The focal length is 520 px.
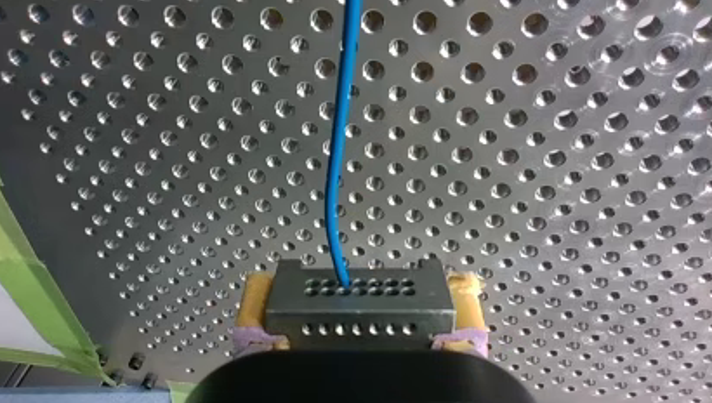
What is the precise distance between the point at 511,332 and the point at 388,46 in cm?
19.8

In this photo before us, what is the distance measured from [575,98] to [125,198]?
0.231 m

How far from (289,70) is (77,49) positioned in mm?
93

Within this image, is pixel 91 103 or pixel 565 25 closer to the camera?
pixel 565 25

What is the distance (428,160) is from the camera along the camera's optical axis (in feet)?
0.795

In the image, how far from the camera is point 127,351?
1.306ft

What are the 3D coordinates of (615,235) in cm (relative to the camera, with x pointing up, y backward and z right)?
(-1.7, -25.7, 12.7)

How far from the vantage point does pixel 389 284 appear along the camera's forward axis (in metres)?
0.121

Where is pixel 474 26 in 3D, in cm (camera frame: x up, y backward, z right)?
(6.6, -20.0, 4.5)

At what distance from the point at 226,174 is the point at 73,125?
0.076 meters

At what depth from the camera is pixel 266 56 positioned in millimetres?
218

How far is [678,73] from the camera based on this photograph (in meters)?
0.200

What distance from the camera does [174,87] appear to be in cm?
23.6

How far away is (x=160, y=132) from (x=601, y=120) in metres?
0.198

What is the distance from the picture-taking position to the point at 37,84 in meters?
0.243

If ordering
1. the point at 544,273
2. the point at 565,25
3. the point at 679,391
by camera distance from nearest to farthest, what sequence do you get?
1. the point at 565,25
2. the point at 544,273
3. the point at 679,391

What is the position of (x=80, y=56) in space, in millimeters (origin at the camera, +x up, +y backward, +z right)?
(63, -230, -120)

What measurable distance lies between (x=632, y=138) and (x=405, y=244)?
11.8 cm

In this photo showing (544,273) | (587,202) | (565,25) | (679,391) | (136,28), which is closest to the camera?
(565,25)

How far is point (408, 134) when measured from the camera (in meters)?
0.234

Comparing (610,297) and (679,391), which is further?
(679,391)

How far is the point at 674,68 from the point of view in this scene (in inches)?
7.83

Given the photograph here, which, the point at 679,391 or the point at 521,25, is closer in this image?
the point at 521,25
